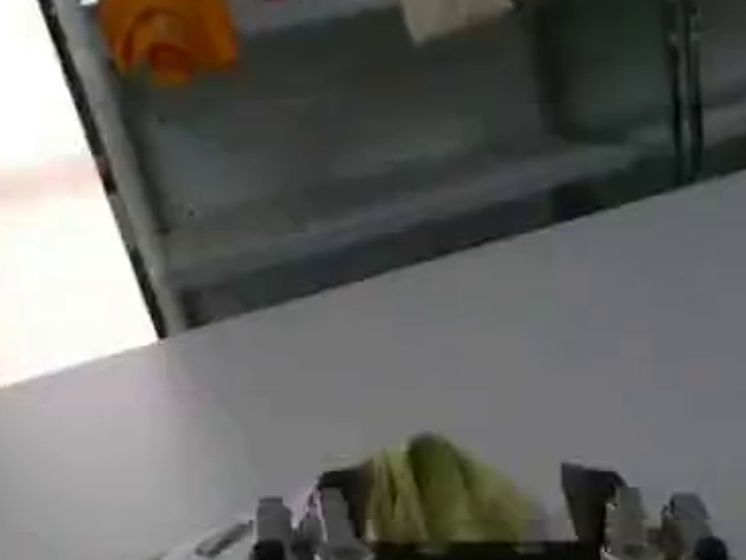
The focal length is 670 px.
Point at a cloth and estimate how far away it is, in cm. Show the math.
Pixel: (164, 15)
Edges: (109, 48), (230, 8)
Size in pixels = √((230 - 109)² + (48 - 8)²) = 127 px
Real size ≈ 18.6 cm
Depth = focal length · real size / size in pixels = 670 · 18.6 / 127 = 98.1 cm
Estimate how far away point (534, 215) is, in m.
1.642
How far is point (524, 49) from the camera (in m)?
1.545
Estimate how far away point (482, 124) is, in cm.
156.3
